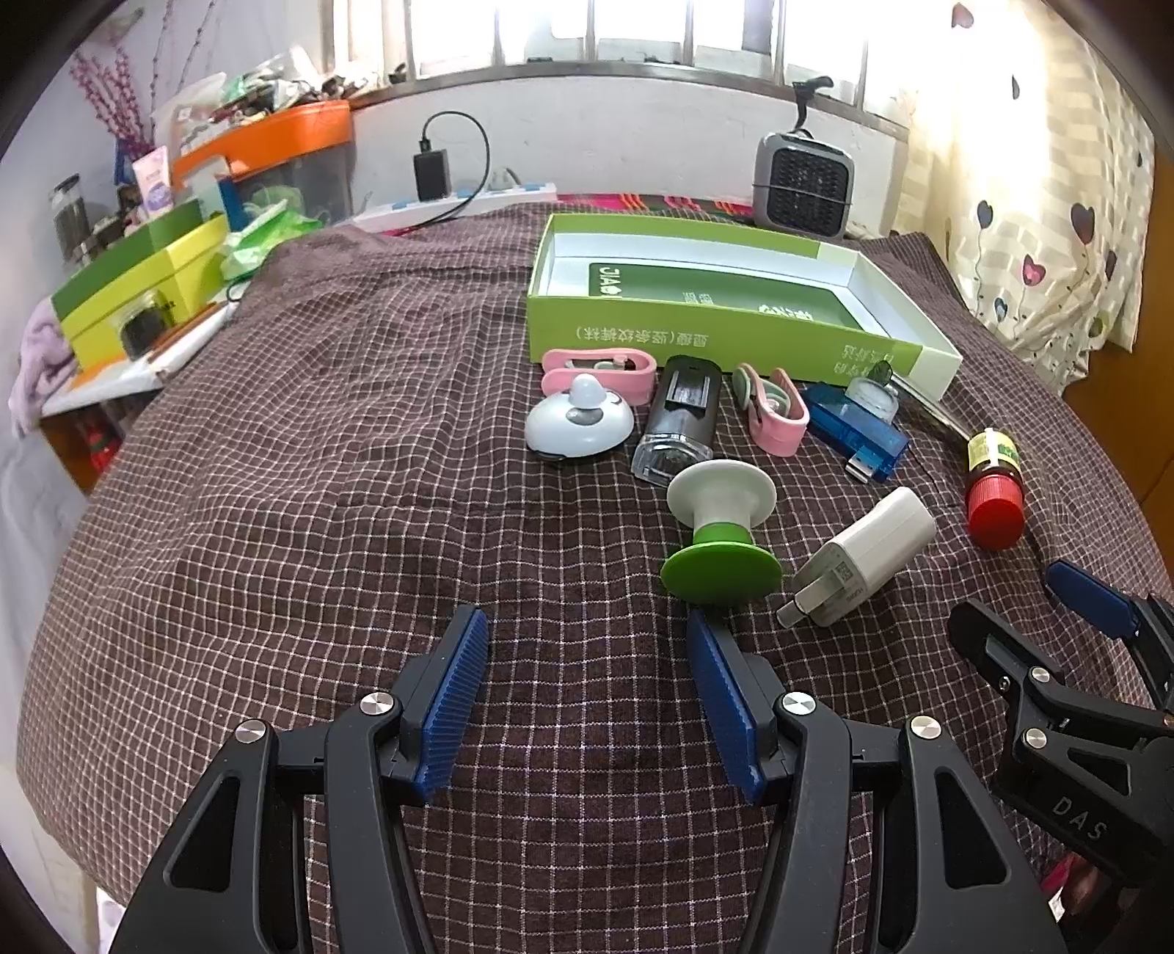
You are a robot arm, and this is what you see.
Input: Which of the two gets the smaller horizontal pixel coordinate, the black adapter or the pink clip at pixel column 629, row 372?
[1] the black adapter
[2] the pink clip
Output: [1]
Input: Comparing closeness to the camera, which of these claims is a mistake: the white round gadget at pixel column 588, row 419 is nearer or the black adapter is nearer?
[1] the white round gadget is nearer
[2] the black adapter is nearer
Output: [2]
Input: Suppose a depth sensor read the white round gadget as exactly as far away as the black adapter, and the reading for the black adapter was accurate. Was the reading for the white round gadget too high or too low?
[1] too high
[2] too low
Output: [1]
